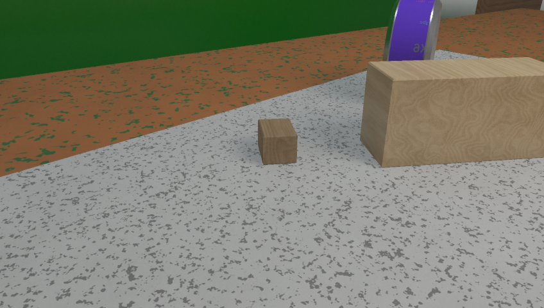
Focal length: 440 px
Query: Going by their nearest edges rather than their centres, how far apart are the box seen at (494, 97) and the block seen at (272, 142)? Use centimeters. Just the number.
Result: 5.0
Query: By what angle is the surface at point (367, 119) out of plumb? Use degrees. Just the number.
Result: 0
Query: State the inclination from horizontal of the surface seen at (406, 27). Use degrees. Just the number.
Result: 55
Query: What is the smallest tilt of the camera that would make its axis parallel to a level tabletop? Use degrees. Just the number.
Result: 26
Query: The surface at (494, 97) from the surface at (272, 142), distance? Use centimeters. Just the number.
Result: 13.3
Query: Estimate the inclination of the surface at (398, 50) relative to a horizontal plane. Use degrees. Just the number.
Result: 79
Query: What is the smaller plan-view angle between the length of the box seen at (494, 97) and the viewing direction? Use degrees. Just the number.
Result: 81
